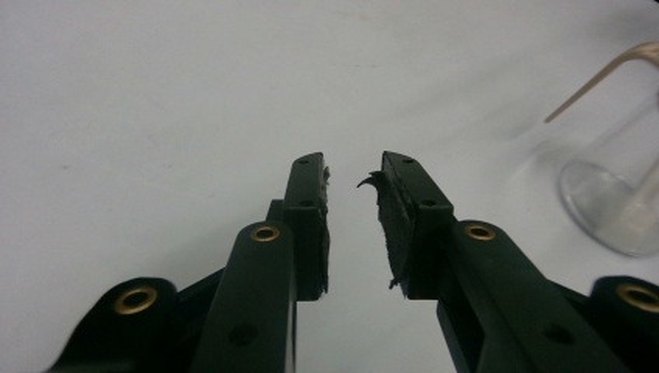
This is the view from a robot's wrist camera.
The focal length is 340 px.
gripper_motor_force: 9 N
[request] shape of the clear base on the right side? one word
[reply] Round
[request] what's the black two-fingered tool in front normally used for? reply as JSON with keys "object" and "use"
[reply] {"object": "gripper", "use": "grasping and holding objects"}
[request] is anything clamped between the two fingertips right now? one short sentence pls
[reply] No, the space between the fingertips is empty.
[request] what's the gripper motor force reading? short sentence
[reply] The gripper motor force reads 9 N.
[request] Calculate the distance from the spot at (622, 210) to the spot at (38, 100). A rough figure will do.
[reply] 388 mm
